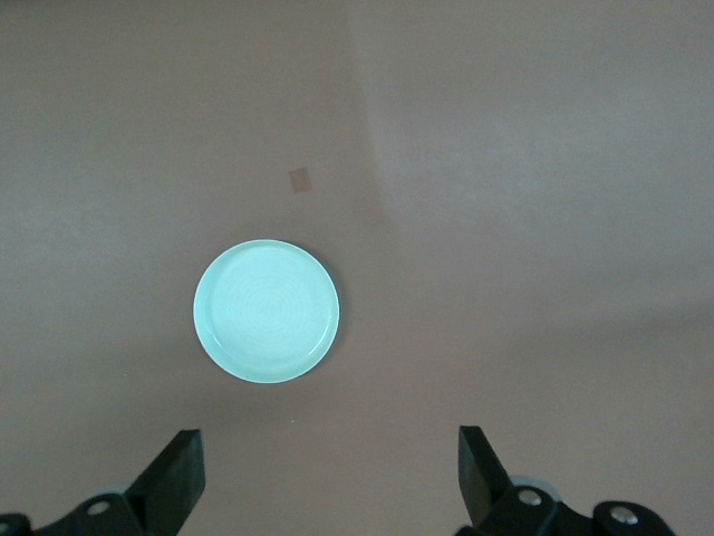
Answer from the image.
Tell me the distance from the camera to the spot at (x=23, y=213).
549 millimeters
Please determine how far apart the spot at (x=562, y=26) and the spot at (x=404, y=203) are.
306 millimeters
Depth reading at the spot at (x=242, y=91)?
546 millimeters
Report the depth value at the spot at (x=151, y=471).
121 millimeters
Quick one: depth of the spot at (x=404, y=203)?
562 millimeters
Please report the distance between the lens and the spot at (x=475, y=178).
562 millimeters
